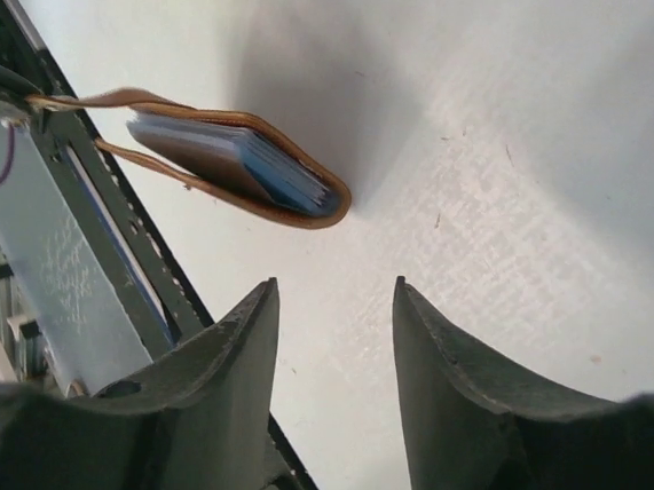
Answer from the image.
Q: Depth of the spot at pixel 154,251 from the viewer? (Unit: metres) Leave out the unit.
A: 0.409
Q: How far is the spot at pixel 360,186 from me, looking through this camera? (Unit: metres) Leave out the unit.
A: 0.227
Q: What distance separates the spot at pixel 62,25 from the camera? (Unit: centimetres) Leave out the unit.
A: 42.7
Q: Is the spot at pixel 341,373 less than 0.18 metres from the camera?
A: no
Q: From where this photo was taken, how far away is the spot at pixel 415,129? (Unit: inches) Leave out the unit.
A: 7.8
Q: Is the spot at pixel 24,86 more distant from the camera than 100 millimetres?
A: yes
